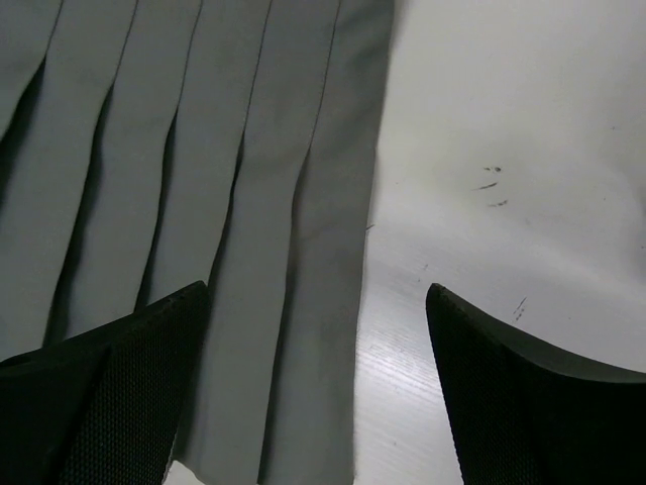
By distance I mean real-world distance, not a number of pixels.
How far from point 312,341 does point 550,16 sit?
0.812 feet

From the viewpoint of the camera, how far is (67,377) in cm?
7.0

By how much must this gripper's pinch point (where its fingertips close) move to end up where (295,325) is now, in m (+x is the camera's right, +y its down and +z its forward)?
(-0.020, 0.041, 0.128)

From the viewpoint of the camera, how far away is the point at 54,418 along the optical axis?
67 millimetres

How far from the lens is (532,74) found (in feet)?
0.767

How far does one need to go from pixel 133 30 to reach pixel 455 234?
243 millimetres

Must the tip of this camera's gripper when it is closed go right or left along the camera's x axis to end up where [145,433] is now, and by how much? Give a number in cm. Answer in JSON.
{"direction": "left", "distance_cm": 4.1}

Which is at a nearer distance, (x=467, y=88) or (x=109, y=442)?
(x=109, y=442)

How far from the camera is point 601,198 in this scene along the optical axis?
0.246 metres

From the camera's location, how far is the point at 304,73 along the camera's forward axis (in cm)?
24.4

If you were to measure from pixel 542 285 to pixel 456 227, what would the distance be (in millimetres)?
70

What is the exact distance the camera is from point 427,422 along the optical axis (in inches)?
11.56

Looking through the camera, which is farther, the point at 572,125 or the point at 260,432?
the point at 260,432

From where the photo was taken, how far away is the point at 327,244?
10.43 inches

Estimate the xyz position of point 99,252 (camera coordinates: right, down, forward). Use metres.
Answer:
(-0.164, 0.009, 0.277)

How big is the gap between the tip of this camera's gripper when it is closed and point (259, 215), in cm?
12.2

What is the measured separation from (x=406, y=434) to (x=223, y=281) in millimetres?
179

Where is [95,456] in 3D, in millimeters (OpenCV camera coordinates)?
(-48, 44, 79)

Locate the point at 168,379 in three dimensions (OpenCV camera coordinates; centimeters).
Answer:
(-4.7, 4.0, 11.2)

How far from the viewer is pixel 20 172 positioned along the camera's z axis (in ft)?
0.888

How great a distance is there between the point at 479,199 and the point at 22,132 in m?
0.306

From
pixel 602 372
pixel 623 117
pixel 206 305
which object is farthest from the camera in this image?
pixel 623 117

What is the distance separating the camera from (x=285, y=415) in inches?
11.13

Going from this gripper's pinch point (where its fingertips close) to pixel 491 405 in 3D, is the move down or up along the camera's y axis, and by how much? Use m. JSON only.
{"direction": "down", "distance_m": 0.018}

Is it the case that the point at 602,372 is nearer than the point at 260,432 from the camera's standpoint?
Yes

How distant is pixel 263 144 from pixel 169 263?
105 mm

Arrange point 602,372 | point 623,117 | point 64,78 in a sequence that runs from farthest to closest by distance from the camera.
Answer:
point 64,78 → point 623,117 → point 602,372
